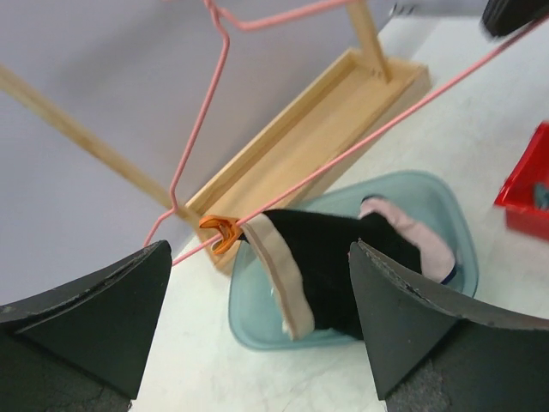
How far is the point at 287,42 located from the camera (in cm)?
77.8

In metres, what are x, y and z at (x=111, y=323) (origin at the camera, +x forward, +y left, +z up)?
(0.096, 0.046, -0.032)

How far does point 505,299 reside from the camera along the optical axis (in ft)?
1.409

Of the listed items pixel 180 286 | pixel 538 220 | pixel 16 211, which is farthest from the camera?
pixel 180 286

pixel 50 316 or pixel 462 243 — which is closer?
pixel 50 316

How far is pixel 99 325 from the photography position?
0.089m

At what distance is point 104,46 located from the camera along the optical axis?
1.914 ft

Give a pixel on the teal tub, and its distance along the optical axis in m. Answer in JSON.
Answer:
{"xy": [249, 318], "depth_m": 0.543}

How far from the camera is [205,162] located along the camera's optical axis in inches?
31.39

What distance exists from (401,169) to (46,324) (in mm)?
622

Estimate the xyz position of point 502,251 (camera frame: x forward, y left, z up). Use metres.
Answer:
(0.460, -0.317, -0.058)

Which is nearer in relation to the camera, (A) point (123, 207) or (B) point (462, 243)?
(B) point (462, 243)

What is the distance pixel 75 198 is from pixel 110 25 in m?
0.328

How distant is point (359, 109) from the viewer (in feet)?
2.444

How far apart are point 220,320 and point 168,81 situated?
1.574 ft

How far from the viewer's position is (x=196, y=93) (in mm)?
712

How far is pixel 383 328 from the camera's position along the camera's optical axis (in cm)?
10.5

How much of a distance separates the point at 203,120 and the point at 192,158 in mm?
90
